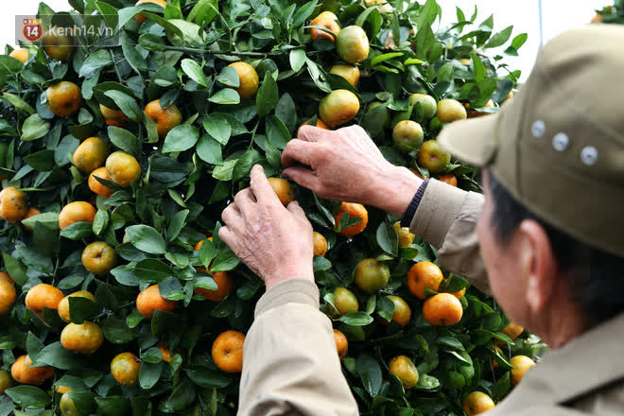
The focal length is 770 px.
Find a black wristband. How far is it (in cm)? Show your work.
Position in the image: (414, 204)
Edge pixels: (403, 226), (427, 178)
Apparent size = √((427 − 403)² + (226 − 178)²) = 54 px
Actual size ≈ 7.3 cm
Depth = focal length × actual size / apparent size = 770 × 7.3 / 54 = 104.1 cm
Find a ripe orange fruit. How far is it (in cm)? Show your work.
Position in the image: (82, 338)
Edge pixels: (60, 337), (103, 338)
Apparent size = √((103 − 60)² + (338 − 337)²) = 43 px
Actual size ≈ 5.5 cm
Depth = focal length × actual size / apparent size = 770 × 5.5 / 43 = 98.5 cm
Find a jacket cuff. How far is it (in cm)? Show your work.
Position in the image: (437, 212)
Edge pixels: (424, 239), (450, 185)
Apparent size = √((450 − 424)² + (239 − 185)²) = 60 px
Actual size ≈ 8.1 cm
Depth = focal length × actual size / apparent size = 770 × 8.1 / 60 = 104.0 cm
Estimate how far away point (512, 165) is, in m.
0.732
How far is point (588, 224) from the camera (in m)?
0.697
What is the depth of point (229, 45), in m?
1.023
